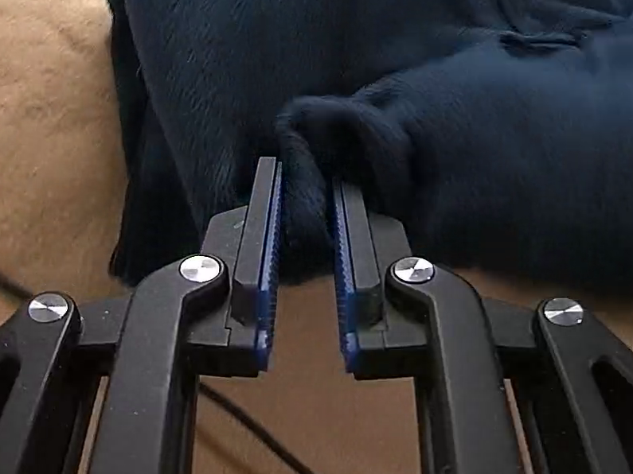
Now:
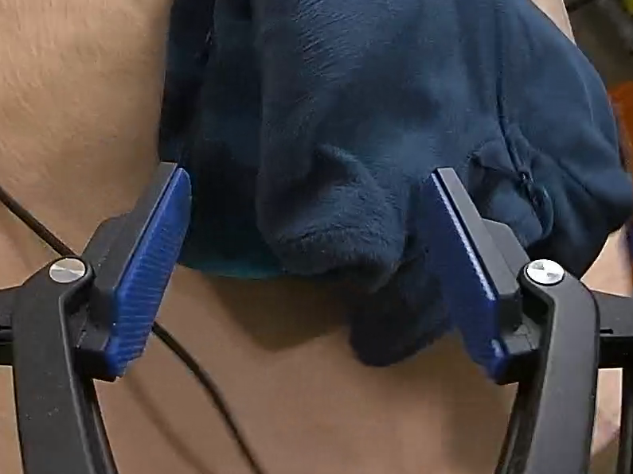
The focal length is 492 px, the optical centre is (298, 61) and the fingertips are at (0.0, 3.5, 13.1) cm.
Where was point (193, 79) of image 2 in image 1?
[135, 96]
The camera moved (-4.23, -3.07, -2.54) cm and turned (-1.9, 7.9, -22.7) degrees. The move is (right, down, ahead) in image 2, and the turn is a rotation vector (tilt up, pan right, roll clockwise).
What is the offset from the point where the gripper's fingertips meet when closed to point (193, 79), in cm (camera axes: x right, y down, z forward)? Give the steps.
Same point in image 1: (135, 96)
Lens distortion: small
With the camera's turn undone = (135, 96) rotated by (1.9, -7.9, 22.7) degrees = (60, -2)
Disparity in x = 60 - 193 = -133 px
Pixels from centre = 60 - 298 = -238 px
Depth = (focal length × move right - pixels from centre × move ahead) / disparity = (492 × (-4.23) - (-238) × (-2.54)) / (-133) = (-2081.16 - 604.52) / (-133) = -2685.68 / (-133) = 20.2 cm
Right of the camera = (x - centre x) × depth / focal length = (193 - 298) × 20.2 / 492 = -4.3 cm
Down from the camera = (y - centre y) × depth / focal length = (79 - 61) × 20.2 / 492 = 0.7 cm
From the fingertips = (right, down, depth) - fingertips = (-4.3, 0.7, 20.2) - (0.0, 3.5, 13.1) = (-4.3, -2.8, 7.1) cm
Would closing now pinch that exact spot? no
